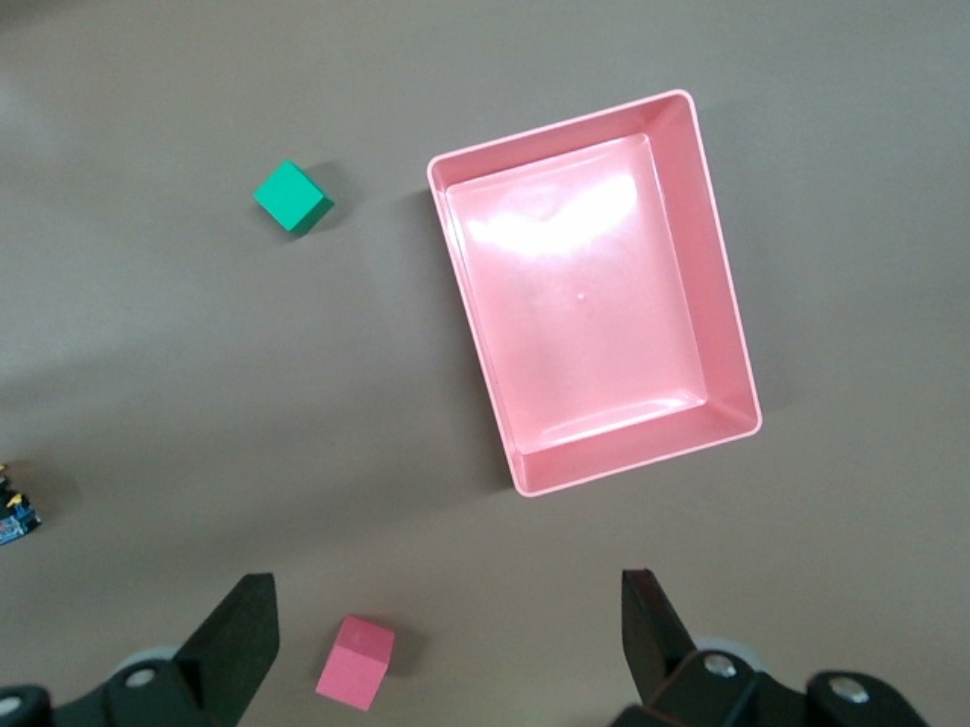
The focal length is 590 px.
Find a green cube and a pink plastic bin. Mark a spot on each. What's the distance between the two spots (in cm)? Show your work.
Green cube: pixel (288, 196), depth ~ 55.8 cm
Pink plastic bin: pixel (581, 223), depth ~ 61.2 cm
Gap across the image ~ 28.8 cm
Depth gap = 61.2 - 55.8 = 5.4 cm
Distance = sqrt(gap across the image**2 + depth gap**2) = sqrt(28.8**2 + 5.4**2) = 29.3 cm
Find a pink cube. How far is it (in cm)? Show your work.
Position in the image: (358, 659)
Edge pixels: (331, 653), (383, 673)
Span in pixels = sqrt((383 - 331)**2 + (673 - 653)**2) = 56 px
Actual span ~ 5.9 cm
Distance = focal length * actual span / span in pixels = 590 * 5.9 / 56 = 62.2 cm
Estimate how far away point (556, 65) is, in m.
0.59
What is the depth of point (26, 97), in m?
0.58
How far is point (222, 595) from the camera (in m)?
0.66
